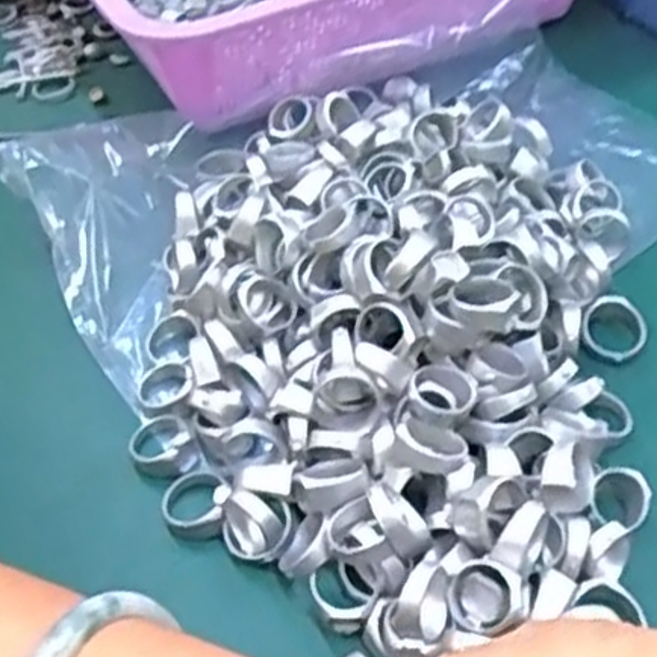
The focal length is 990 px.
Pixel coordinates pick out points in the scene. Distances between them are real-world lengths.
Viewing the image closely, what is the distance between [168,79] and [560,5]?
240mm

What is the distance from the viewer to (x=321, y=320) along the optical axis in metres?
0.377

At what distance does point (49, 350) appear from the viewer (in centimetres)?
41.0

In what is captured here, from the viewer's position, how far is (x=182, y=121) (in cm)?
49.9

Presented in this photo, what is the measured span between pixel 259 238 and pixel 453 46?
0.634ft

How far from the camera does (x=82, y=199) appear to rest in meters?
0.442

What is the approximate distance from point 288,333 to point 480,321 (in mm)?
79

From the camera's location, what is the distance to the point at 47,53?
0.577 m

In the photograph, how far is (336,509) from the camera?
333mm

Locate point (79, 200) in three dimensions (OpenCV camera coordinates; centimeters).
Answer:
(-11.2, -5.8, 44.3)

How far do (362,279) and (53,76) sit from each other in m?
0.286

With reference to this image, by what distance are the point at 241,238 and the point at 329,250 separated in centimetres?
4.7

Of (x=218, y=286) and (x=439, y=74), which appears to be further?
(x=439, y=74)

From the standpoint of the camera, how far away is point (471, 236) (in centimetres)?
39.1

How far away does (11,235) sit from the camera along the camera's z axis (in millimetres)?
465

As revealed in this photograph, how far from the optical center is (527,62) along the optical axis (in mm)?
527

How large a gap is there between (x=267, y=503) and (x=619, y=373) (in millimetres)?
152

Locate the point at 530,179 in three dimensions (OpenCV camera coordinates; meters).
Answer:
(0.092, -0.069, 0.455)

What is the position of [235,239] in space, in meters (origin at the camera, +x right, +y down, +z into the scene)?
(-0.039, -0.037, 0.415)
